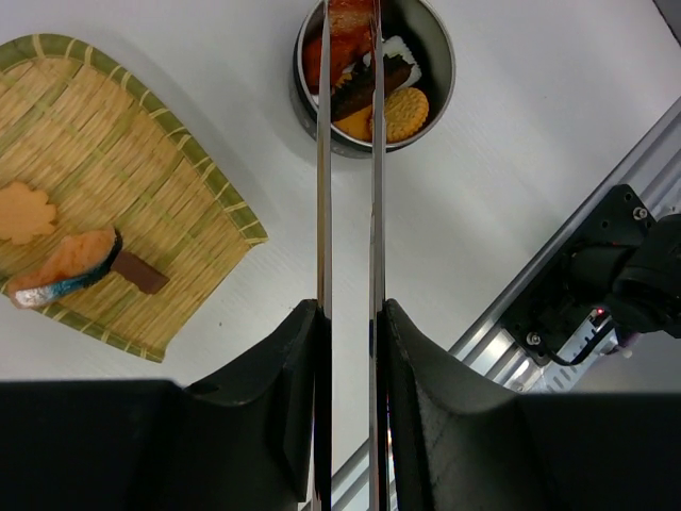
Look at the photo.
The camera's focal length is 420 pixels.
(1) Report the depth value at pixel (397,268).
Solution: 14.9 inches
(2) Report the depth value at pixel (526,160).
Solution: 15.9 inches
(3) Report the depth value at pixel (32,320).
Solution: 12.1 inches
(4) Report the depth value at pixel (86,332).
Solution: 11.3 inches
